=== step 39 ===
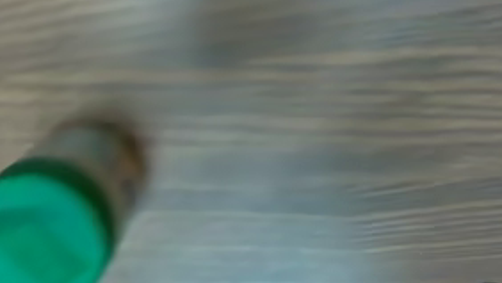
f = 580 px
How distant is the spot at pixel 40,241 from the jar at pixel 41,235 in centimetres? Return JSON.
{"value_cm": 0.3}
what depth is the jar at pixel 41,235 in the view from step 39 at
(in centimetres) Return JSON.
{"value_cm": 24.7}
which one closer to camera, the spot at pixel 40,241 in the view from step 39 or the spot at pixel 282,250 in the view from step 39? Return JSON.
{"value": "spot at pixel 40,241 in the view from step 39"}
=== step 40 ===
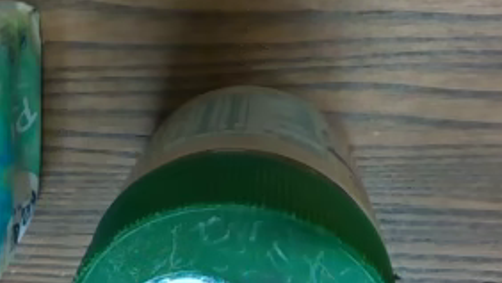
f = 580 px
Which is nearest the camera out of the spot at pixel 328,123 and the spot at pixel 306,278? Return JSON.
{"value": "spot at pixel 306,278"}
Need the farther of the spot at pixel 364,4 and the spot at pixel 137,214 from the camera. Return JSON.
{"value": "spot at pixel 364,4"}
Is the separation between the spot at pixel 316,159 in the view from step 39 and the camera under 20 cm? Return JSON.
{"value": false}
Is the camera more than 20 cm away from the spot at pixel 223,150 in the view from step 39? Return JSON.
{"value": true}
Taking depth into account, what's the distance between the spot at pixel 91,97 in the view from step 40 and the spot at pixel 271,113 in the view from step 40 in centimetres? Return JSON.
{"value_cm": 6.5}
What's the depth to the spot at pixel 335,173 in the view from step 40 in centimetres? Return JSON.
{"value_cm": 12.7}
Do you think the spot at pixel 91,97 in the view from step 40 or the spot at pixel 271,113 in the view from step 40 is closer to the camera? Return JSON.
{"value": "spot at pixel 271,113 in the view from step 40"}
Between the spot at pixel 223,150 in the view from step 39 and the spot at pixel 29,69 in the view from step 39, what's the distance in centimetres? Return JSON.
{"value_cm": 11.7}
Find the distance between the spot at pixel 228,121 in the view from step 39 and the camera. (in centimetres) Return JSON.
{"value_cm": 31.5}
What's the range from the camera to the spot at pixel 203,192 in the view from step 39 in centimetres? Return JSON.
{"value_cm": 32.8}
